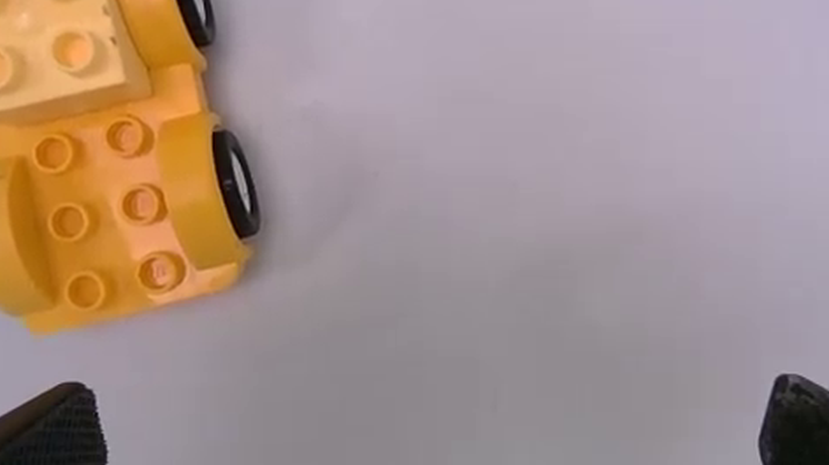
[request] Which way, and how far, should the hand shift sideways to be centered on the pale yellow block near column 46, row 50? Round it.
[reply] left: 8 centimetres
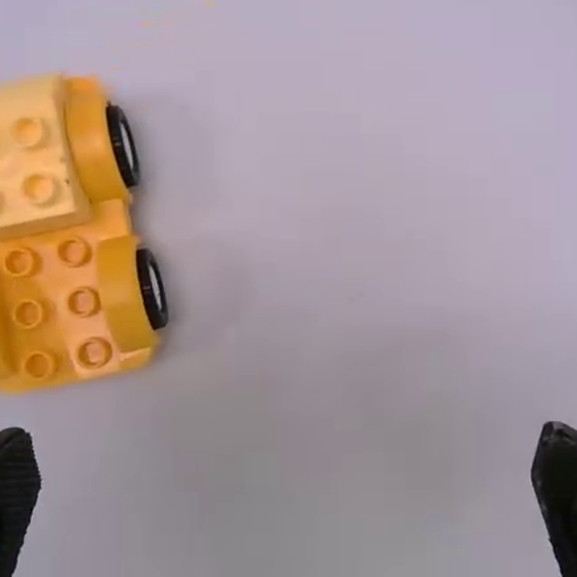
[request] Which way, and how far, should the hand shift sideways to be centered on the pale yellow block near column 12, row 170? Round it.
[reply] left: 7 centimetres
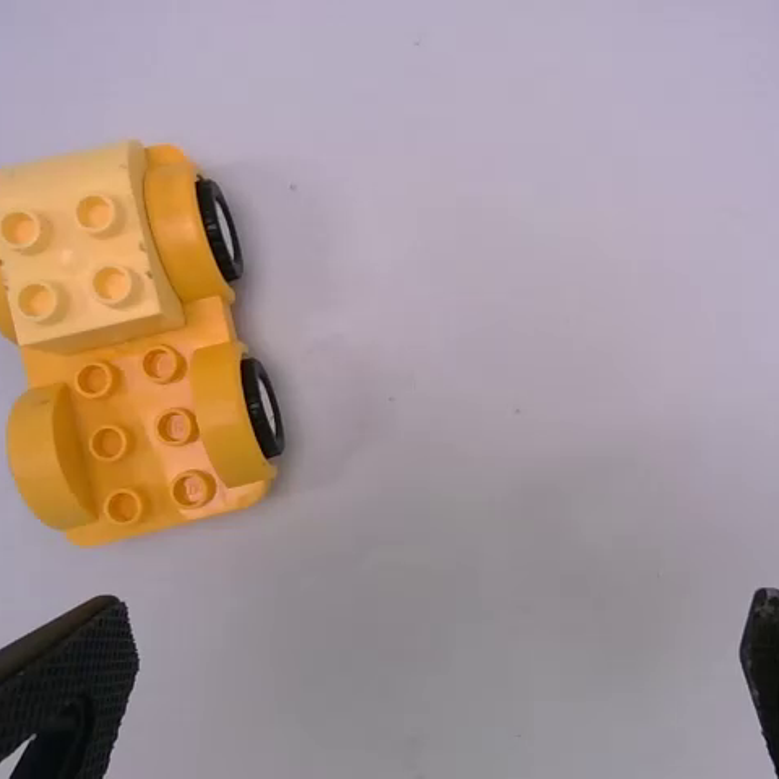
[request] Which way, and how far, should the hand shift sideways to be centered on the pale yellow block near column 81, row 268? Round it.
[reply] left: 8 centimetres
